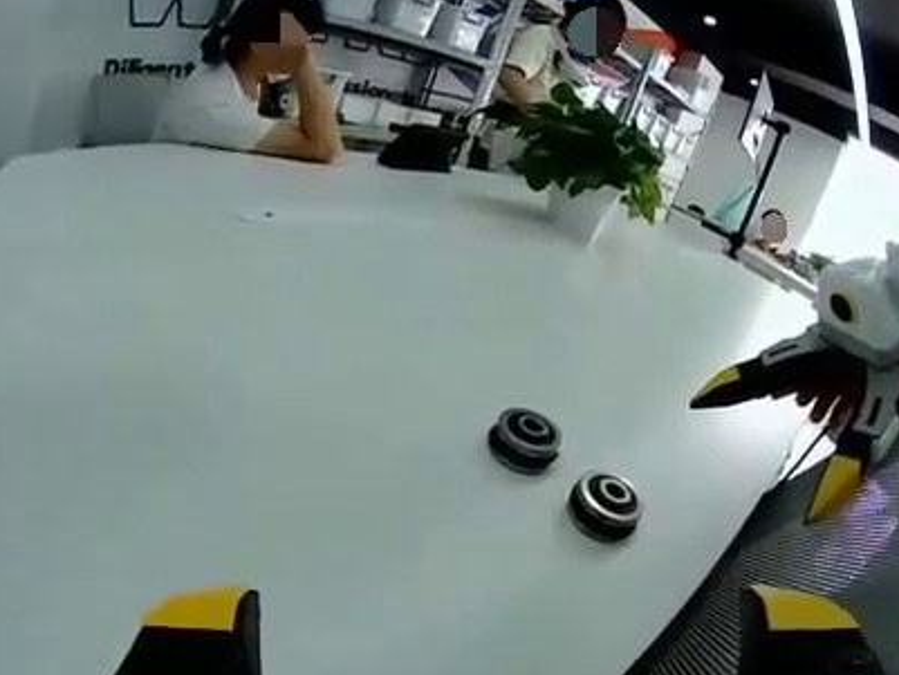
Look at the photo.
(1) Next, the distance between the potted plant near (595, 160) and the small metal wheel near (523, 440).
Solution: Around 76.3 cm
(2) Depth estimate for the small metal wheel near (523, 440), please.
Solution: Around 28.0 cm
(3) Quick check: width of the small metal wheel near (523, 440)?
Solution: Around 4.1 cm
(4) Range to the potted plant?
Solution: Around 86.2 cm
